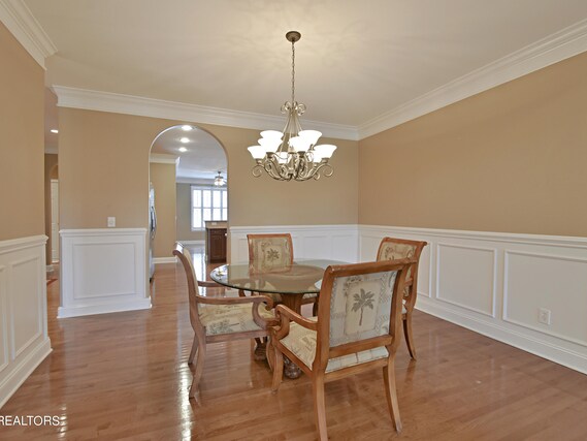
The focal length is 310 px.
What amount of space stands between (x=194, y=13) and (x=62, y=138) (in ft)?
7.84

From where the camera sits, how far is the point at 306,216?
472 cm

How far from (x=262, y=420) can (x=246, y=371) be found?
583mm

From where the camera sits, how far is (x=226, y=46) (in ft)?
8.33

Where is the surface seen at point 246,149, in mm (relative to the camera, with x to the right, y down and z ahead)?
(-665, -1003, 4305)

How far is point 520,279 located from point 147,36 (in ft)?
12.3

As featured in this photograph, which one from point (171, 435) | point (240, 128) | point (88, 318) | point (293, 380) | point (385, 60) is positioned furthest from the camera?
point (240, 128)

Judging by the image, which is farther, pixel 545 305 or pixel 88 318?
pixel 88 318

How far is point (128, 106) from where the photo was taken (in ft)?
12.2

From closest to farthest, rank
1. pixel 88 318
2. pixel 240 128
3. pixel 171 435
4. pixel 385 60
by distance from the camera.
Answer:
pixel 171 435 → pixel 385 60 → pixel 88 318 → pixel 240 128

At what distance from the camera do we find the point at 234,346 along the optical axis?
108 inches

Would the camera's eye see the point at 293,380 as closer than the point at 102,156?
Yes

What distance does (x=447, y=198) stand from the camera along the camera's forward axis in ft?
11.2

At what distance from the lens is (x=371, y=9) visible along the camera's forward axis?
208 centimetres

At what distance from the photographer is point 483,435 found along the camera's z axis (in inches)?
64.3

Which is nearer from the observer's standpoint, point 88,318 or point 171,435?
point 171,435

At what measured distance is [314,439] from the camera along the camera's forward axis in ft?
5.26

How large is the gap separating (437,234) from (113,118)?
4.05 m

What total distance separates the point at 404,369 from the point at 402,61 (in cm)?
263

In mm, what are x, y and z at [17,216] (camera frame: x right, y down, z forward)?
(-1916, -29, 2142)

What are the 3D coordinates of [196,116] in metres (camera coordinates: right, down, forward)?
(-1.27, -1.37, 4.02)

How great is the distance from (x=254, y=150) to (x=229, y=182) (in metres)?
1.89

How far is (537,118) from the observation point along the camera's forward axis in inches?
101
